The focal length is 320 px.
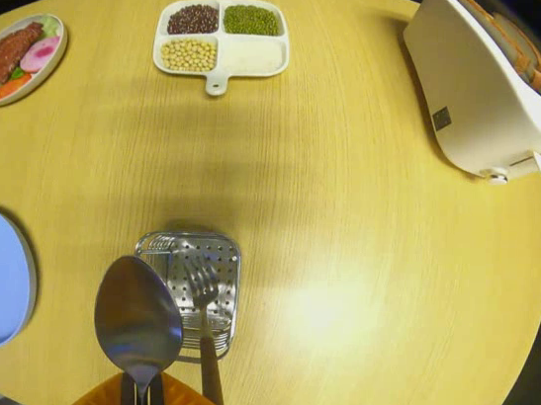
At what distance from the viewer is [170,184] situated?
31.8 centimetres

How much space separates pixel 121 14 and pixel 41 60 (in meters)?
0.15

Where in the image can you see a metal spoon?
(137, 319)

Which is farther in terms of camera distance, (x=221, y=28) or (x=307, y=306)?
(x=221, y=28)

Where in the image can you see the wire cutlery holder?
(222, 252)

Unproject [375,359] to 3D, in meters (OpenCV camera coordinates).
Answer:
(0.121, 0.166, 0.283)

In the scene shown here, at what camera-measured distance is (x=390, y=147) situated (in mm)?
324

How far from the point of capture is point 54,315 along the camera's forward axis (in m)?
0.29

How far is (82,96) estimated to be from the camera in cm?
34.6

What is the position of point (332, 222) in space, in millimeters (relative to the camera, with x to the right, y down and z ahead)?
(61, 20, 309)

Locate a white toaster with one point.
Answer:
(484, 87)

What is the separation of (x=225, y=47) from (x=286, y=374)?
0.40 meters

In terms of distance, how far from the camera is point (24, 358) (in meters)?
0.27

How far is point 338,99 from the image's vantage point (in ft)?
1.10

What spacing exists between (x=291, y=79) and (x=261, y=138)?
0.09m

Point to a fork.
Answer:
(205,299)

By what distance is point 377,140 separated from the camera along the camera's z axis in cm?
32.6

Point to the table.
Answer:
[375, 280]

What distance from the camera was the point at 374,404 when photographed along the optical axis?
0.895 ft

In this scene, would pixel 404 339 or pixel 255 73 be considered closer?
pixel 404 339

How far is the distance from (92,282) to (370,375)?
1.050 feet
